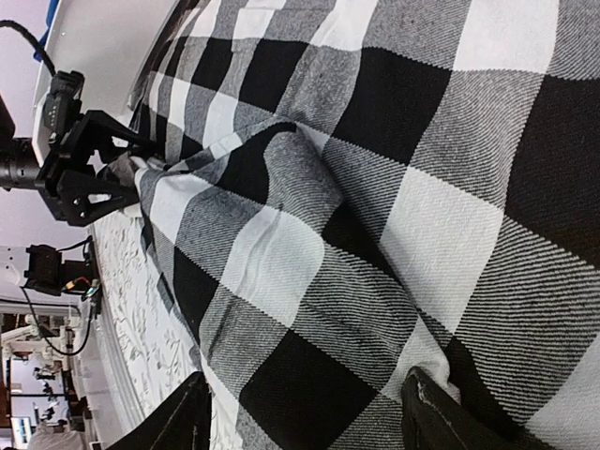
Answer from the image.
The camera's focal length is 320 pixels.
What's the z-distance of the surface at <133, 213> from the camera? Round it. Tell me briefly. Somewhere near 0.33 metres.
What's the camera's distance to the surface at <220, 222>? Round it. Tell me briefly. 0.14 metres.
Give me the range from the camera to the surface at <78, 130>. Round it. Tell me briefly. Roughly 0.25 metres from the viewpoint.
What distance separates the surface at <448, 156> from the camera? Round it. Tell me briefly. Roughly 0.09 metres from the viewpoint.
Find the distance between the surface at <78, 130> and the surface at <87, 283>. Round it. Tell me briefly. About 0.37 metres apart.
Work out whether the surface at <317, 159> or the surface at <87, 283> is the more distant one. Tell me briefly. The surface at <87, 283> is deeper.
